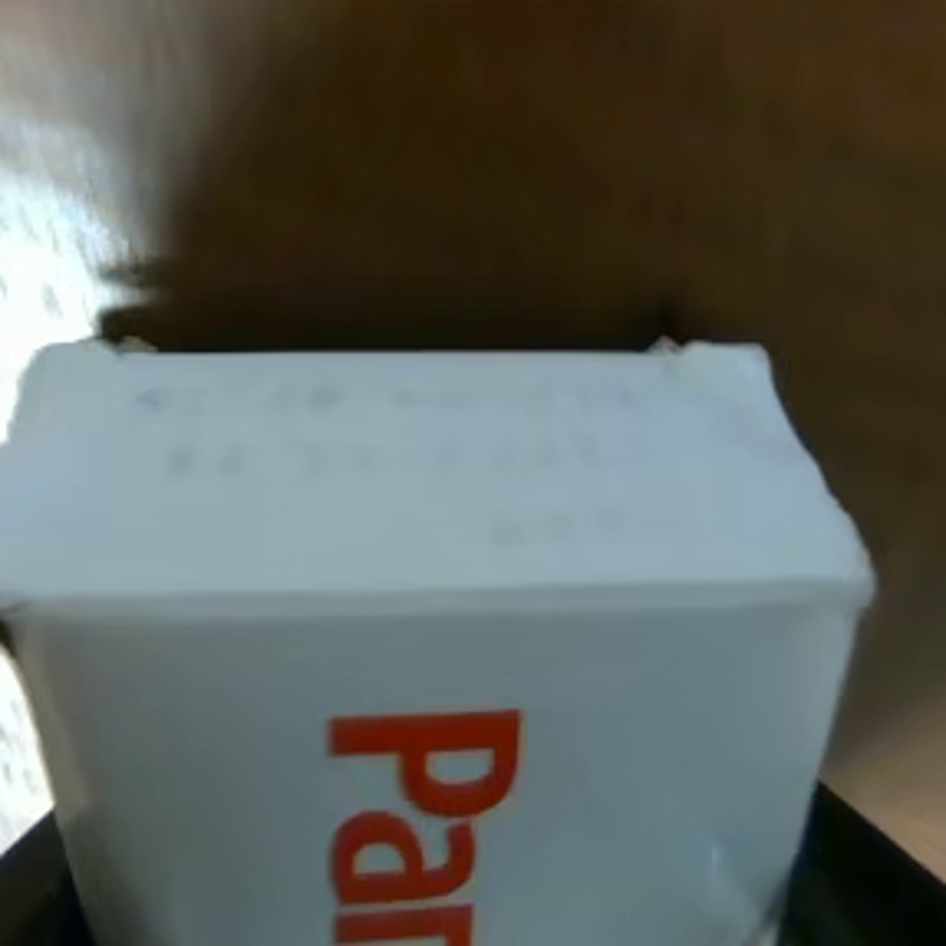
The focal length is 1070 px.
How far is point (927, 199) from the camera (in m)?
0.07
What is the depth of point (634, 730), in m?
0.06
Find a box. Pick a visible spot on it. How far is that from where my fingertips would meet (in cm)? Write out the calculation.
Where the fingertips would meet: at (410, 833), depth ≈ 9.5 cm
Box: at (426, 604), depth ≈ 5.8 cm
Ahead = object depth - fingertip depth = 5.8 - 9.5 = -3.7 cm
Right of the fingertips ≈ 0.1 cm
Down from the fingertips ≈ -2.6 cm
Total distance = √(ahead² + right² + down²) = √((-3.7)² + 0.1² + (-2.6)²) = 4.5 cm
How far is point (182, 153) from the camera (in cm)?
6.8
